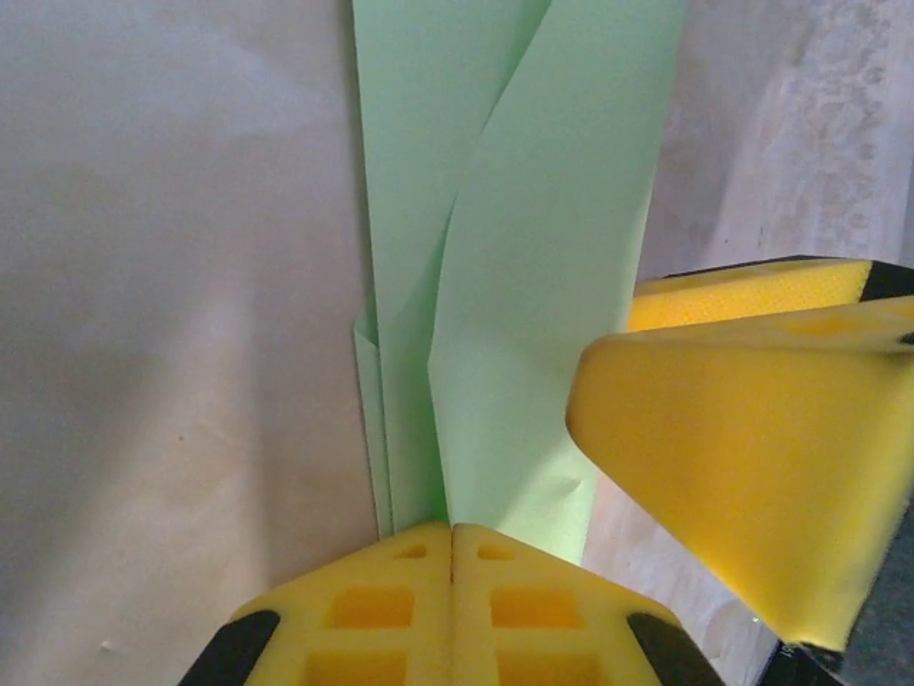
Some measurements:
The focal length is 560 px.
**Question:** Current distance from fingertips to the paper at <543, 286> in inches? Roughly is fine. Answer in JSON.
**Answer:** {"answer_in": 2}

